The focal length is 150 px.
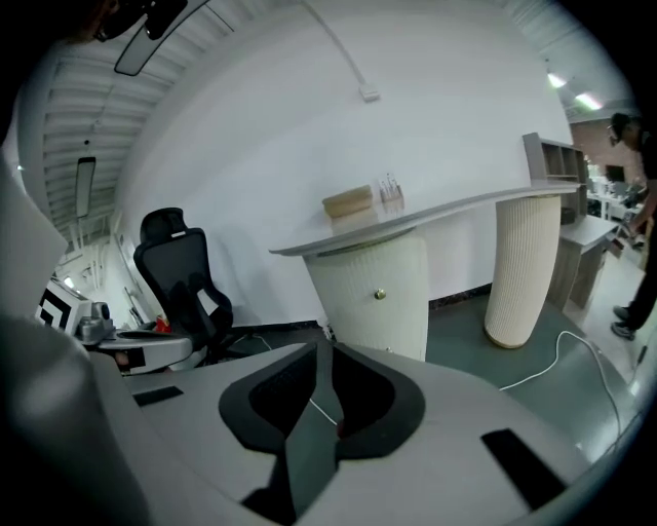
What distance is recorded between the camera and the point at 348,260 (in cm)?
34.0

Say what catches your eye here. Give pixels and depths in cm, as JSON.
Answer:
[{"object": "bench", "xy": [452, 211], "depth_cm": 23.6}, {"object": "drawer", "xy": [371, 318], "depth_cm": 39.0}, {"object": "ribbed cabinet", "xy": [359, 277], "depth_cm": 35.1}, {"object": "little knob", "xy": [379, 296], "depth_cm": 34.0}]

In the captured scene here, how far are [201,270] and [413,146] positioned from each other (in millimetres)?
1479

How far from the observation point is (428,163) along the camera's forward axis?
0.62 metres

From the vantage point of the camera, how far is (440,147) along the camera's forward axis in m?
0.57

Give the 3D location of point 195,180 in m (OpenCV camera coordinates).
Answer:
(-0.996, -0.660, 0.877)

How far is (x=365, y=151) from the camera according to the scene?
2.159 feet

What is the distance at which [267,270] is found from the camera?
3.411 feet

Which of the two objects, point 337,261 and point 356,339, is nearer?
point 337,261

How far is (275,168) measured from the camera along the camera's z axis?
2.521 feet

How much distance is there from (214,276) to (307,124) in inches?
52.29

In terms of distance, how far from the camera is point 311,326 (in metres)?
1.16

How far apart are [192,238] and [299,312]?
0.92m

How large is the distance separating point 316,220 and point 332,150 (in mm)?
380

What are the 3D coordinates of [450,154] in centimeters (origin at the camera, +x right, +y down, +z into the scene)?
(63.3, -57.9, 56.8)

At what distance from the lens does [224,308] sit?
95.9cm

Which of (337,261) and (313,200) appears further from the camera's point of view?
(313,200)

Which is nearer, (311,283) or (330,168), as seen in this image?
(330,168)
